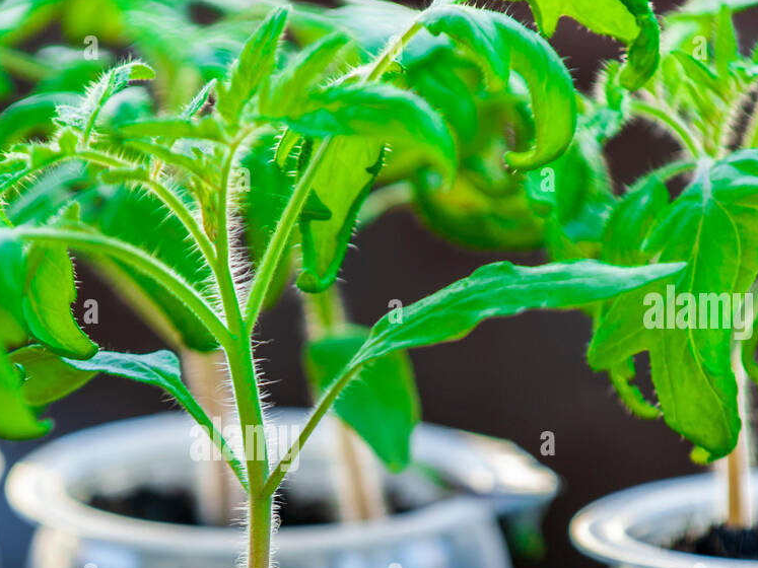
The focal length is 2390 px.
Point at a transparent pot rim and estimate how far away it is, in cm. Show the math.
Location: (148, 443)
Edges: (4, 489), (554, 485)
Size in the image = √((554 − 4)² + (489 − 485)²) = 550 px
True size ≈ 11.2 cm
Distance = focal length × true size ÷ size in the image = 2390 × 11.2 ÷ 550 = 48.7 cm
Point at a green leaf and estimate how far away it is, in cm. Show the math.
Location: (501, 300)
Edges: (351, 362), (679, 264)
Size in the image = √((679 − 351)² + (362 − 264)²) = 342 px
True size ≈ 4.9 cm
Distance = focal length × true size ÷ size in the image = 2390 × 4.9 ÷ 342 = 34.2 cm
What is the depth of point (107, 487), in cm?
50.6
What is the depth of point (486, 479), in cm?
49.0
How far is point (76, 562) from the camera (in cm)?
45.9
